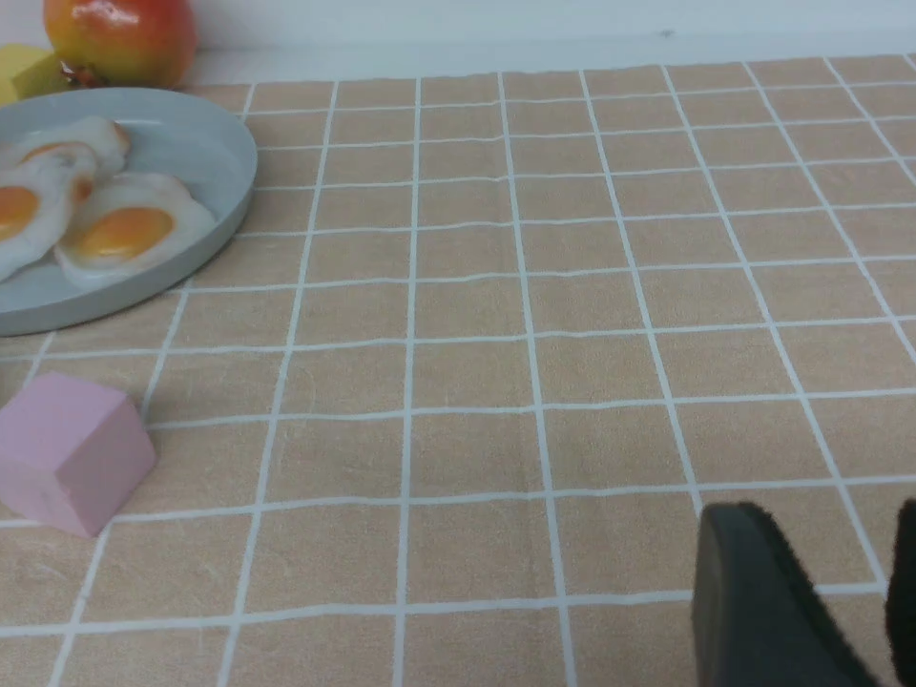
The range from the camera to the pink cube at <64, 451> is 0.26 metres.
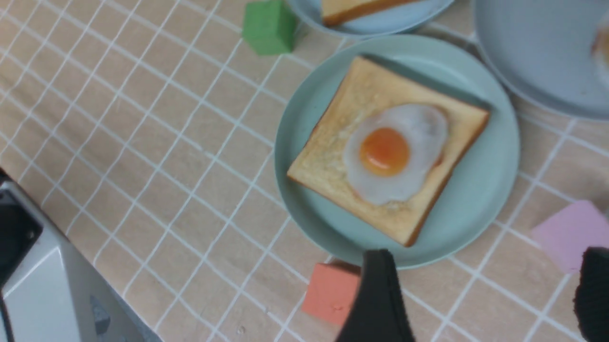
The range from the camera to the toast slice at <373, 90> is 0.33 metres.
